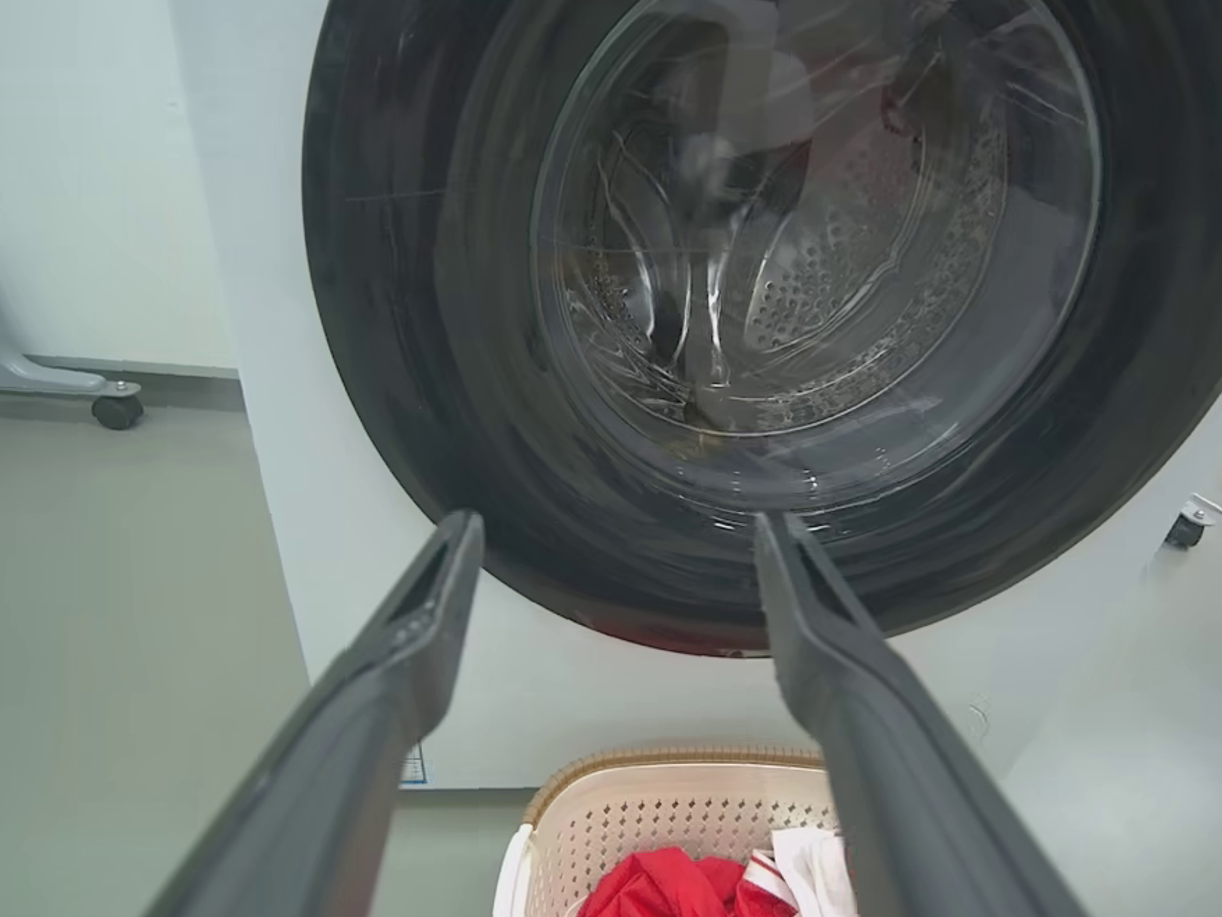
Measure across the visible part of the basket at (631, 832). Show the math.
True size ≈ 22.1 cm
Opposite edges: (495, 904), (788, 751)
Apparent size = √((788 - 495)² + (904 - 751)²) = 331 px
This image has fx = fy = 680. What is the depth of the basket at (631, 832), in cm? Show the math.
Depth = focal length · true size / apparent size = 680 · 22.1 / 331 = 45.4 cm
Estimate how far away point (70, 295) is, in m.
1.02
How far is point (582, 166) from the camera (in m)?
0.33
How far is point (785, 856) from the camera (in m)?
0.48
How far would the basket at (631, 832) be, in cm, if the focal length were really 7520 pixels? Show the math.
Depth = focal length · true size / apparent size = 7520 · 22.1 / 331 = 502.1 cm
